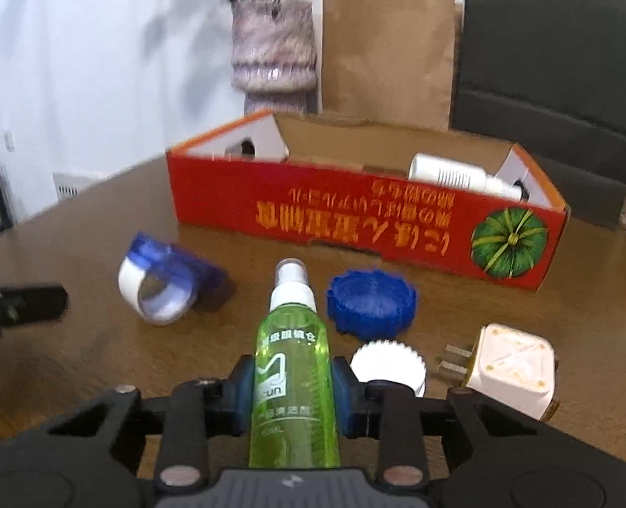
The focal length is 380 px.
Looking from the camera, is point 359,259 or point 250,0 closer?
point 359,259

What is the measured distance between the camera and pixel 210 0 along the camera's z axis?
59.5cm

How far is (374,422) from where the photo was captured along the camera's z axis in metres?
0.09

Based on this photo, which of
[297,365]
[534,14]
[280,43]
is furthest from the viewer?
[280,43]

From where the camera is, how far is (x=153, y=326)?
0.22 metres

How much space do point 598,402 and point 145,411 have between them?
234 millimetres

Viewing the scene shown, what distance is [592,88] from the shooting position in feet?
1.10

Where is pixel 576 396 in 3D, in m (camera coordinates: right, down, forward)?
(0.156, 0.081, 0.172)

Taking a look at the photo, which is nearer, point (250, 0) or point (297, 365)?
point (297, 365)

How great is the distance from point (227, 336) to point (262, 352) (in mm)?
90

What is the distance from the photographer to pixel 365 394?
0.317 feet

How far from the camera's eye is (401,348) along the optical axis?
0.616 ft

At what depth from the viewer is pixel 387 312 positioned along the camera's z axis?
22.1cm

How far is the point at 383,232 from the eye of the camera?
28.0 centimetres

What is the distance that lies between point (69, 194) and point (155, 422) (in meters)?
1.25

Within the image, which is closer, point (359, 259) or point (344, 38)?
point (359, 259)

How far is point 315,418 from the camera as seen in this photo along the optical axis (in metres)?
0.11

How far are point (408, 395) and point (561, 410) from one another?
148 millimetres

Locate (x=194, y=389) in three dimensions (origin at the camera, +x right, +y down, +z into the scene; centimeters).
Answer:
(-3.0, 3.4, 8.8)

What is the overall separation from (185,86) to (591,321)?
78.7 centimetres

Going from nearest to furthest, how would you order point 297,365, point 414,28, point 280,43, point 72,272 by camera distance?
point 297,365 → point 72,272 → point 414,28 → point 280,43

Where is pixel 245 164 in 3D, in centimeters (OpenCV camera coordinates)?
(-5.2, -7.0, 28.6)

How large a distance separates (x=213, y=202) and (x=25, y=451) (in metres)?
0.28
